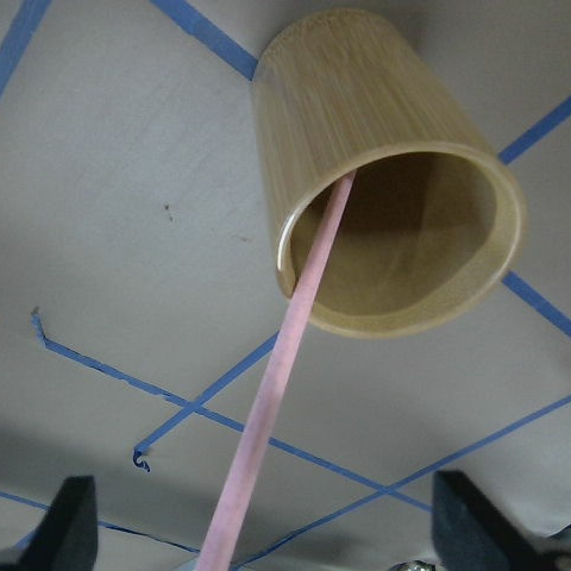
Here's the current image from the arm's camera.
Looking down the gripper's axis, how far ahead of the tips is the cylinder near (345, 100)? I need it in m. approximately 0.039 metres
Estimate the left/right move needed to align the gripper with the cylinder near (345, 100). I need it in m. right by 0.030 metres
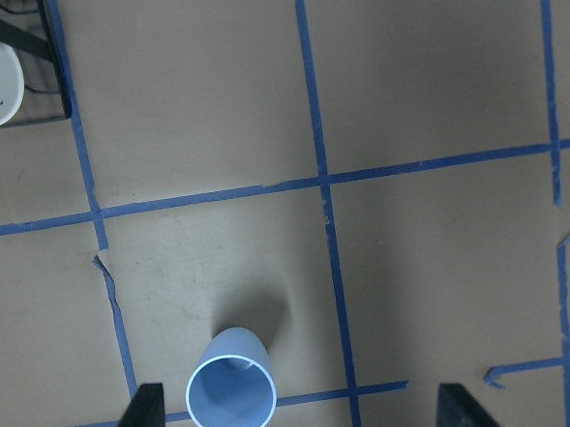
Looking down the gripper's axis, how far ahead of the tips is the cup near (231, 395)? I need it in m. approximately 0.275 metres
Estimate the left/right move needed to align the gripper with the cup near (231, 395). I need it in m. left by 0.046 metres
